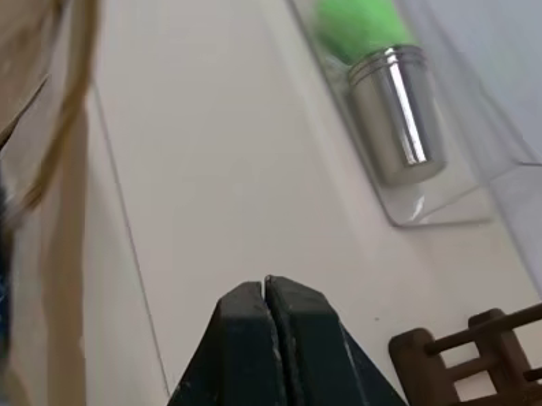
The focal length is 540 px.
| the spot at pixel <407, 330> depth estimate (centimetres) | 38 |
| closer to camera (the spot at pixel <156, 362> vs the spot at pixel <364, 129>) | spot at pixel <156, 362> |
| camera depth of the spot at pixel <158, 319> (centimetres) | 26 |
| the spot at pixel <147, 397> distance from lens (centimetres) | 23 |
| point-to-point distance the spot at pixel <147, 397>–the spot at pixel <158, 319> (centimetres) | 4 |
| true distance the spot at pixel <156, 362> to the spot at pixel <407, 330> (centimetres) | 20 |
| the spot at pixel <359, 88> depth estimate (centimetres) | 45 |
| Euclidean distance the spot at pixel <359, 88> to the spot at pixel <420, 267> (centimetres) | 15 |
